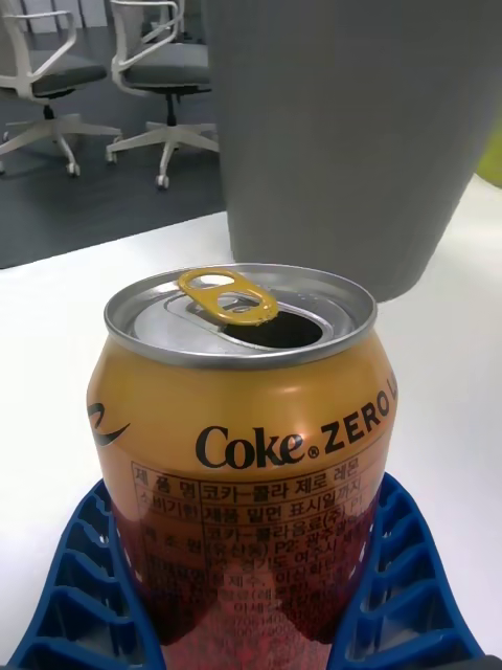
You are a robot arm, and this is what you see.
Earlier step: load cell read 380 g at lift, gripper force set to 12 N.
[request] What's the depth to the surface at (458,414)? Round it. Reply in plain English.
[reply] It's 0.2 metres away.
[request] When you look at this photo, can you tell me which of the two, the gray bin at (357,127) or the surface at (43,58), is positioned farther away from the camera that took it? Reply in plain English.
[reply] The surface at (43,58) sits farther back.
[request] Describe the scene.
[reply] An opened Coke Zero can with a gold-to-red body sits between two blue gripper fingers above a white table. A large gray round container stands just behind it. Two white-framed office chairs are on the dark floor in the background.
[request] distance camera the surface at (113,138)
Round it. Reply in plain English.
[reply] I'd estimate 2.5 metres.
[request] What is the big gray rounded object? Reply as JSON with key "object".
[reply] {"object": "bin"}
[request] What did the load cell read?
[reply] 380 g at lift
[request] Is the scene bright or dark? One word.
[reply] Bright
